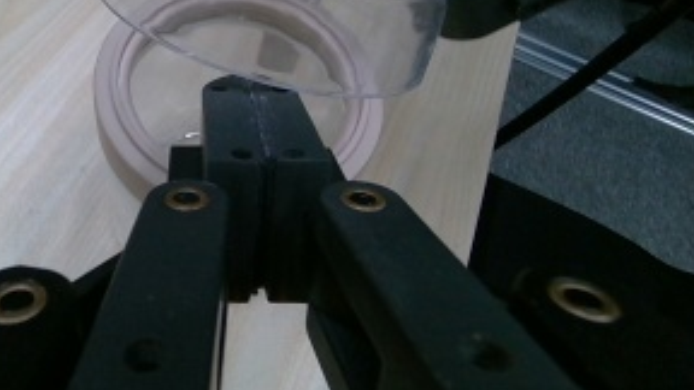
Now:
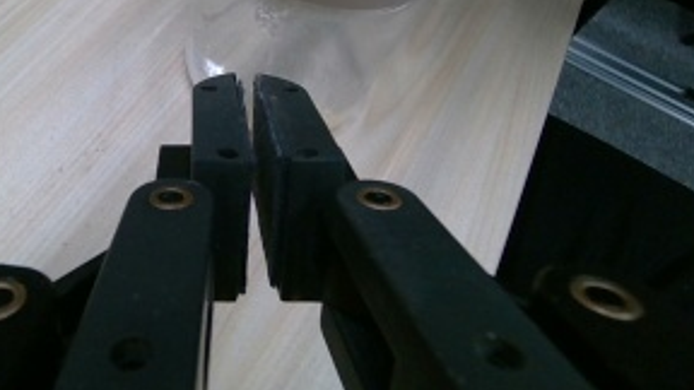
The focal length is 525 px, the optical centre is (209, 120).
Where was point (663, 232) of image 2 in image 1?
hidden
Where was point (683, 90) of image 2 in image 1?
[632, 79]
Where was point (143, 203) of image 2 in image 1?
on the gripper
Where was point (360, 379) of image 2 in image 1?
on the gripper
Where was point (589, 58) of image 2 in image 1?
[541, 56]
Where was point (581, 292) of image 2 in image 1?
on the gripper
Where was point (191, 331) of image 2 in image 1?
on the gripper
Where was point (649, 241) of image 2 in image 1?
hidden
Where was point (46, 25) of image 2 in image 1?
out of view
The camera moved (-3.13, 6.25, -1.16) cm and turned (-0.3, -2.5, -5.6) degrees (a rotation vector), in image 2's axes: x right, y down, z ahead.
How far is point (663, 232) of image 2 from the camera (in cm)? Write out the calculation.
Match in image 1: hidden, so can't triangulate
Depth by eye ≈ 31.2 cm
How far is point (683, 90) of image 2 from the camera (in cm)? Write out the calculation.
Match in image 1: (632, 79)
Lens distortion: small
Corrected for the turn = (632, 79) rotated by (0.3, 2.5, 5.6) degrees = (673, 119)
Disparity in y = 119 - 90 = 29 px
Pixels from centre = 119 - 120 = -1 px
Depth = (focal length × move down - pixels from centre × move ahead) / disparity = (525 × 6.25 - (-1) × (-1.16)) / 29 = (3281.25 - 1.16) / 29 = 3280.09 / 29 = 113.1 cm
